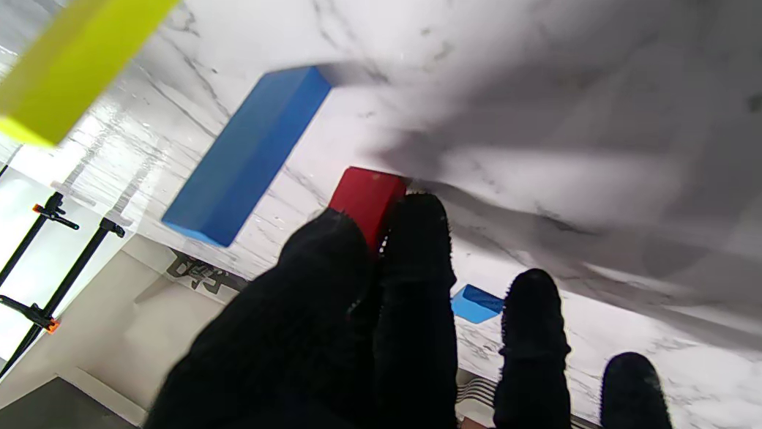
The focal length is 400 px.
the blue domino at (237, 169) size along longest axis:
43 mm
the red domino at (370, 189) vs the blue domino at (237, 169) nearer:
the blue domino
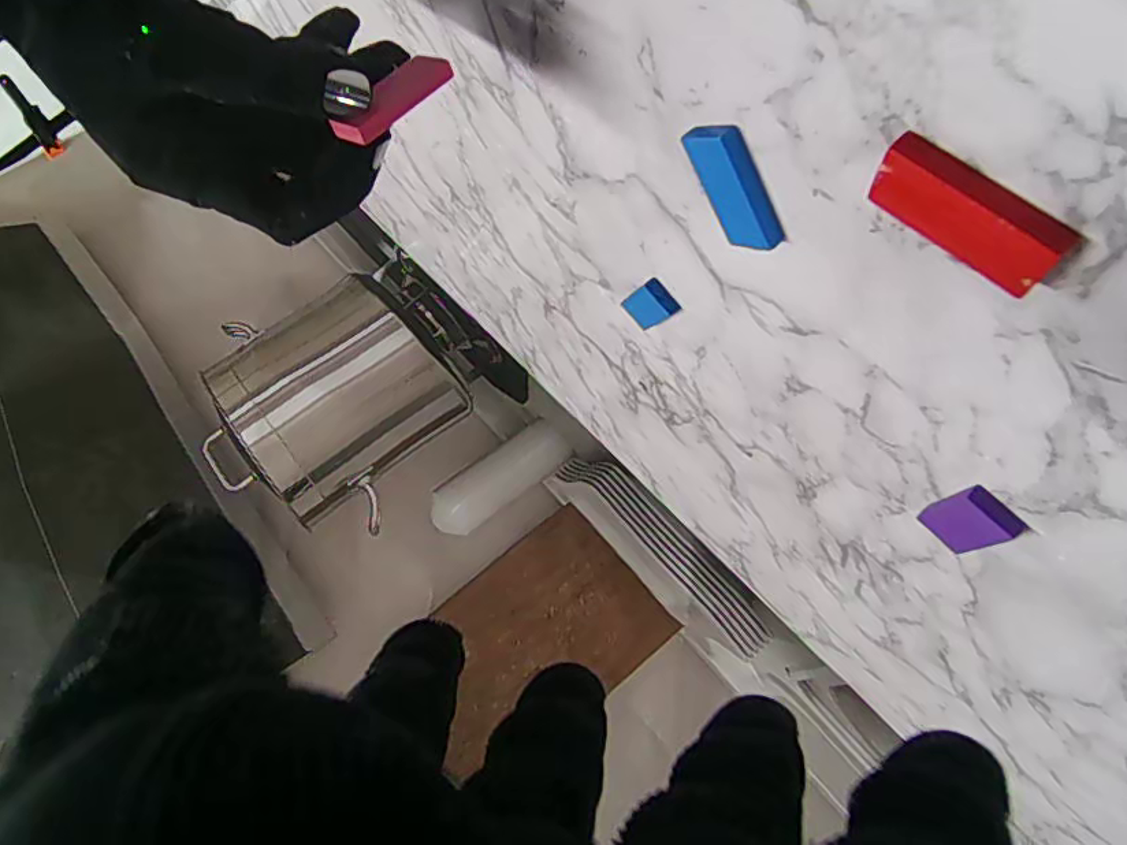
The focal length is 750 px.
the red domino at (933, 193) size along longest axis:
43 mm
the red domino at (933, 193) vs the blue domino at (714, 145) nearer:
the red domino
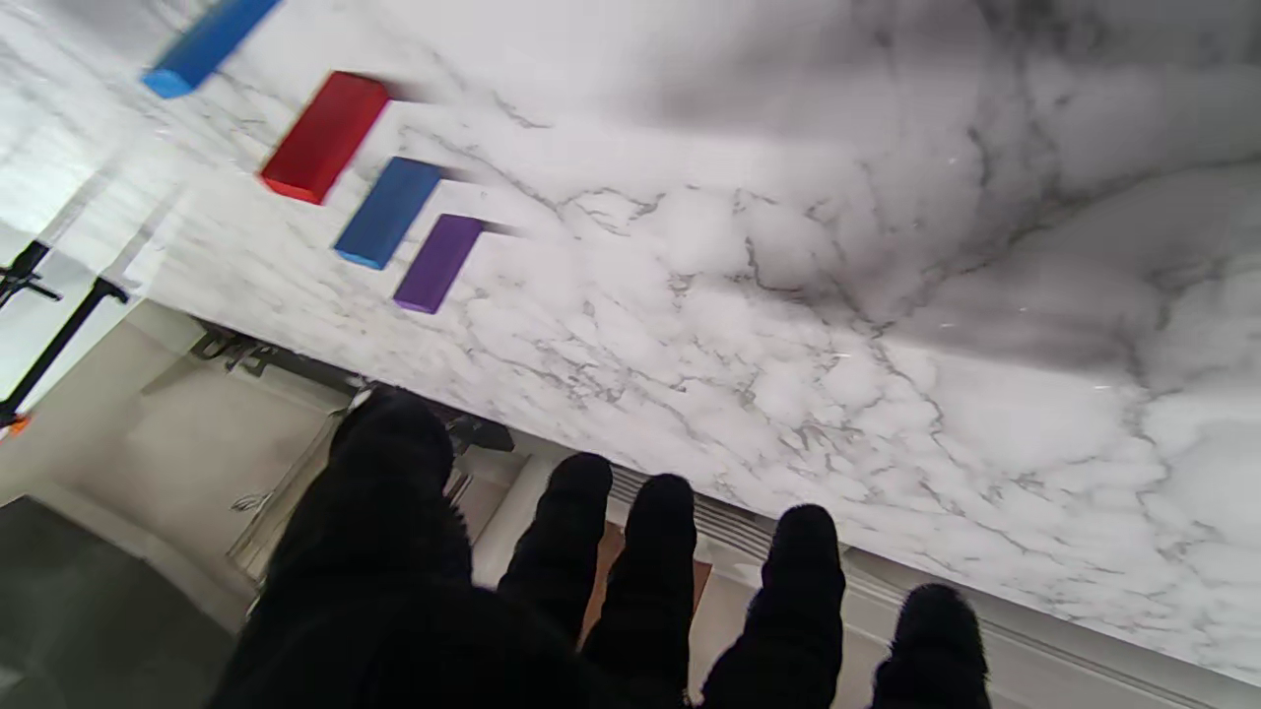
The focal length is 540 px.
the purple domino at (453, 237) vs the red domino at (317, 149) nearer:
the red domino
